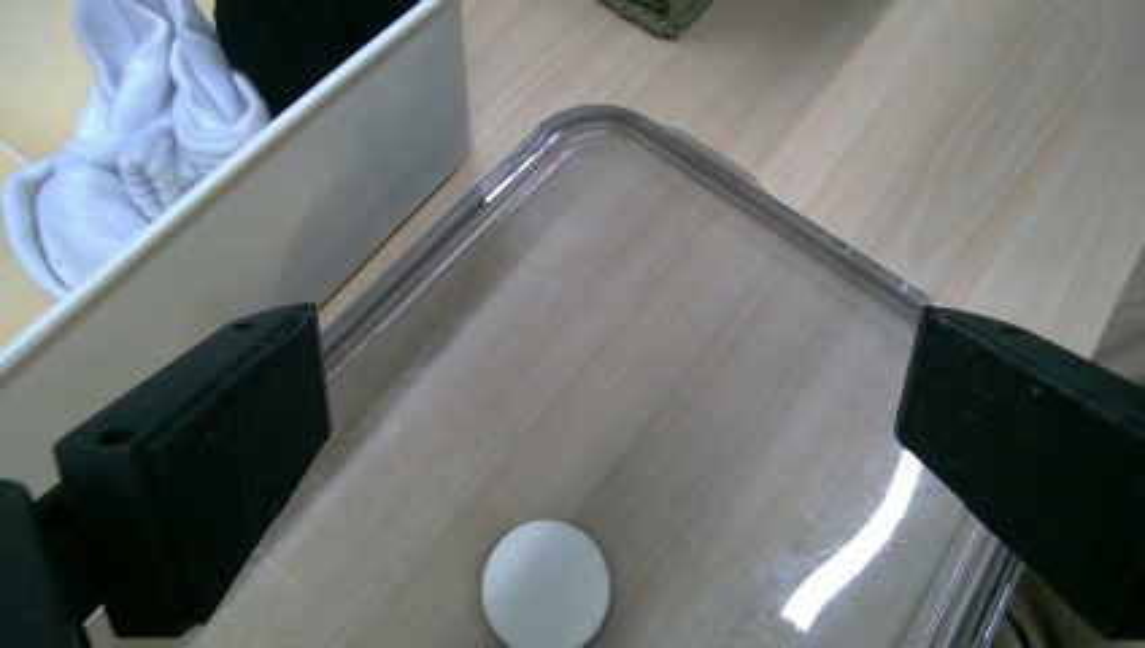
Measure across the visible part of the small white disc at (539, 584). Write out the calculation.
Physical size ≈ 3.4 cm
Edge pixels: (484, 584), (608, 584)
Size in the image = 608 − 484 = 124 px
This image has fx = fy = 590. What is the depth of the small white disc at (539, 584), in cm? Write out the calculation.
Distance = focal length × physical size ÷ size in the image = 590 × 3.4 ÷ 124 = 16.2 cm
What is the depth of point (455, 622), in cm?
16.2
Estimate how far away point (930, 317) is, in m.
0.082
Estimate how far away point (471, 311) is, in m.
0.196
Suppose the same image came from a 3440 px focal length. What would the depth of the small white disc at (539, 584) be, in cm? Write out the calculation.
Distance = focal length × physical size ÷ size in the image = 3440 × 3.4 ÷ 124 = 94.3 cm
